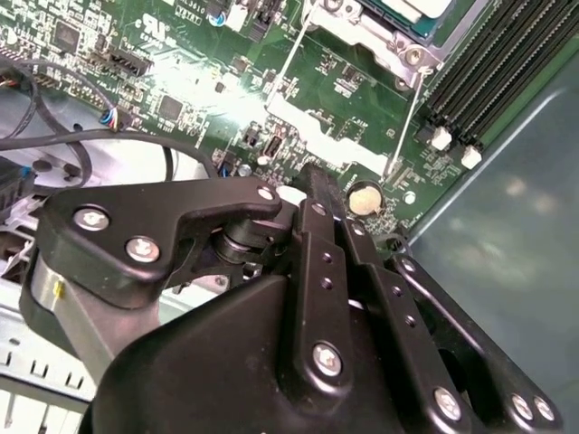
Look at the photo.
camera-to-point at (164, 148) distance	21.4 centimetres
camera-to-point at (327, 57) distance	18.1 centimetres
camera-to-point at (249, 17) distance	15.9 centimetres
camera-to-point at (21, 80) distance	18.7 centimetres
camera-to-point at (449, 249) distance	20.2 centimetres
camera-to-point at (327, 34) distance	17.5 centimetres
